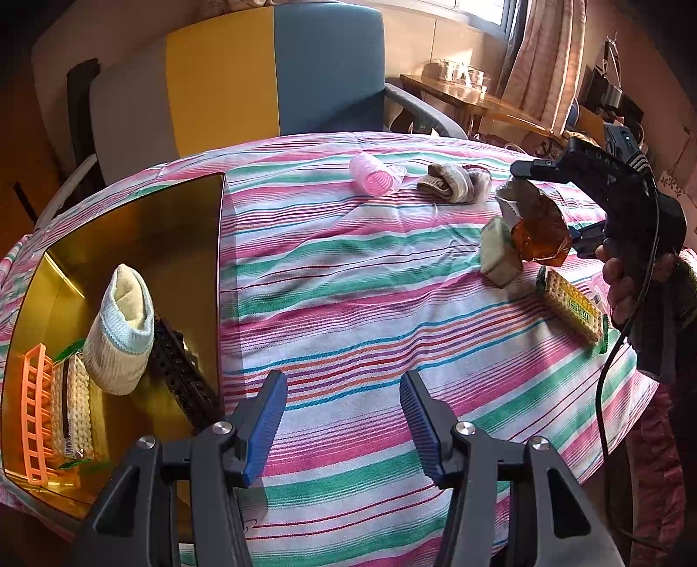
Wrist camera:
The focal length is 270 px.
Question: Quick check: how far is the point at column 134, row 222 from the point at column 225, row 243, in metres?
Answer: Estimated: 0.147 m.

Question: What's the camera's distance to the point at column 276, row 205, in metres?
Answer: I'd estimate 0.268 m.

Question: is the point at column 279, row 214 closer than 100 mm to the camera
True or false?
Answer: False.

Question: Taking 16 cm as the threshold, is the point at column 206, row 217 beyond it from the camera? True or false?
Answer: True.

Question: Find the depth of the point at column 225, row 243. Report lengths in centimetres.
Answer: Looks like 17.6 cm.

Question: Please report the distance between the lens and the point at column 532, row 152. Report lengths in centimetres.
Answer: It's roughly 82.2 cm from the lens.

